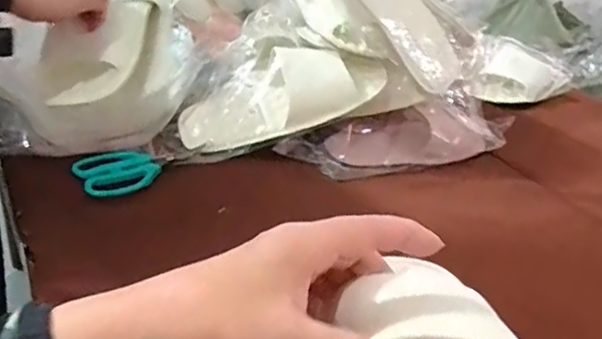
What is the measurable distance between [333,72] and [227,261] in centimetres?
49.5

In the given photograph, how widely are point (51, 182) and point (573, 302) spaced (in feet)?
1.822

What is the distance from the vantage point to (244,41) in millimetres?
799

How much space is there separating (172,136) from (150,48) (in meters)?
0.117

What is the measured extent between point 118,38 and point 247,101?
0.173 metres

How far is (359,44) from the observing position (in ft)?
2.396

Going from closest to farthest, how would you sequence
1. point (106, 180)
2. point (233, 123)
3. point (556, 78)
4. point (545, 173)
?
point (106, 180) → point (233, 123) → point (545, 173) → point (556, 78)

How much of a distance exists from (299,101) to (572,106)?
53.2 centimetres

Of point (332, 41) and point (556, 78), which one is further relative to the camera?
point (556, 78)

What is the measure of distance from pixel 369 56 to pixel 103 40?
1.074ft

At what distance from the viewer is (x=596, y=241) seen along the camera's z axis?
0.643 m

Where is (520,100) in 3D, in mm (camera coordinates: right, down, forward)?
(370, -117, 969)

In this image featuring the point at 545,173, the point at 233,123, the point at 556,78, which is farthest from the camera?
the point at 556,78

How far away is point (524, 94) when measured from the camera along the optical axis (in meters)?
0.969

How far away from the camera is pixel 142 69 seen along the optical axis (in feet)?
2.340

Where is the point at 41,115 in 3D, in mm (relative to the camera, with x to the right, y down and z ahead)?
(-286, -60, 632)

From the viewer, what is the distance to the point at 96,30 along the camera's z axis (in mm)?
669

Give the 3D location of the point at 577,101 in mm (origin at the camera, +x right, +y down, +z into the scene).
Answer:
(476, -117, 986)

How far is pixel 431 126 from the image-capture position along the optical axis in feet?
2.494

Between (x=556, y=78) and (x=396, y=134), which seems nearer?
(x=396, y=134)

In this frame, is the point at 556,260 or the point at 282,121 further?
the point at 282,121

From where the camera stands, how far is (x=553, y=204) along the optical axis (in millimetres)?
683

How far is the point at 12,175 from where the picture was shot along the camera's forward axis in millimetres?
619
